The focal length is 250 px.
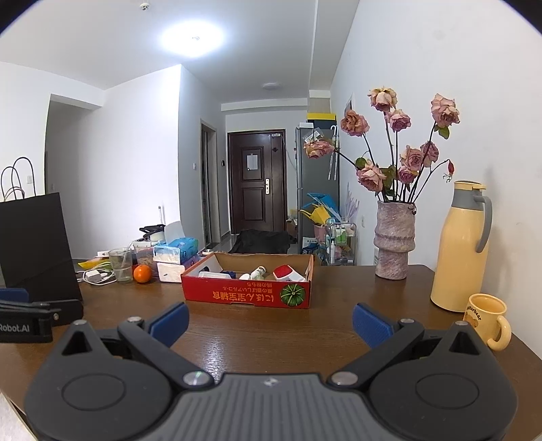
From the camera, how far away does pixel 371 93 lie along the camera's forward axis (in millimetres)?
535

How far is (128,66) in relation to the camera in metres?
2.206

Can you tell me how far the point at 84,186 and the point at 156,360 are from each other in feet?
13.540

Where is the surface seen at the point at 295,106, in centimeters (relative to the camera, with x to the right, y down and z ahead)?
(43.4, -264.0, 427.2)

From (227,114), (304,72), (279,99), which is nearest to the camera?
(304,72)

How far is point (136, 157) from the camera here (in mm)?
2802

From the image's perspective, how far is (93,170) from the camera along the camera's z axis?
2887 millimetres

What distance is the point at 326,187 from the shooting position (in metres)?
3.195

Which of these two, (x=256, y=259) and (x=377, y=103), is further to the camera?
(x=256, y=259)

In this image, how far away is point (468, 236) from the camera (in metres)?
0.445

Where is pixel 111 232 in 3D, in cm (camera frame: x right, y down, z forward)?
(-228.1, -17.4, 307.1)

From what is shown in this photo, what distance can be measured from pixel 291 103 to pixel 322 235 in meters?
2.942

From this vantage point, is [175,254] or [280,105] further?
[280,105]

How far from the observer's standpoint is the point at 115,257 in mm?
718

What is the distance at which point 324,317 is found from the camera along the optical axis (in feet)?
1.758

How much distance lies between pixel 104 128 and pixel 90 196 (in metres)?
1.022

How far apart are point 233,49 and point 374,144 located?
7.011ft
